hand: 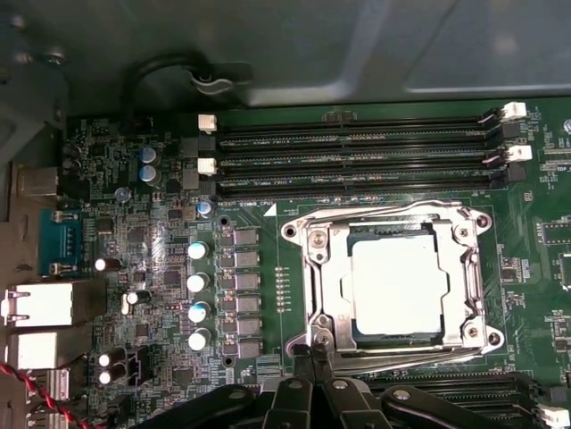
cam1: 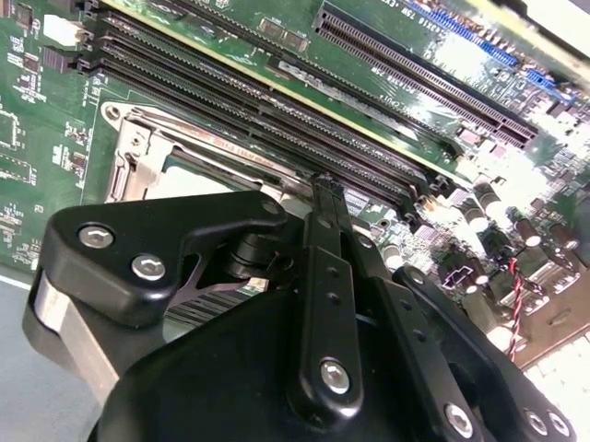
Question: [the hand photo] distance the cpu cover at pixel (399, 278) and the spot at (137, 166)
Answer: 5.4 in

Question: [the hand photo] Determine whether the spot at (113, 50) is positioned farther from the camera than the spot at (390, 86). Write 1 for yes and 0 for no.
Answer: 0

